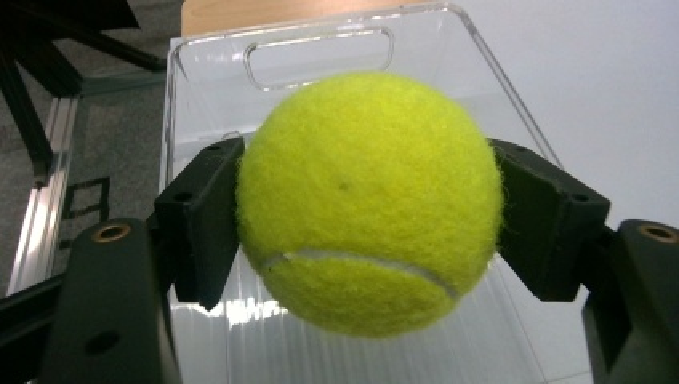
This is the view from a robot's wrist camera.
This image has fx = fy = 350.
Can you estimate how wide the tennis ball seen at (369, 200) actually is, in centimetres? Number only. 5.5
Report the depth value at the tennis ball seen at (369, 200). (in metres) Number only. 0.058
